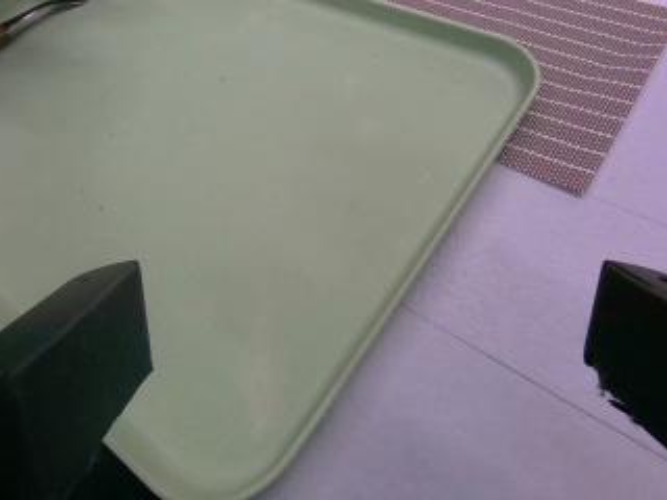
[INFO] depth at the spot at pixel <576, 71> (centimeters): 24.5
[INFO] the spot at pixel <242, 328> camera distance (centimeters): 19.2
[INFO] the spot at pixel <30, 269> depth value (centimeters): 22.0
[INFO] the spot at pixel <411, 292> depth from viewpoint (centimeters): 19.4
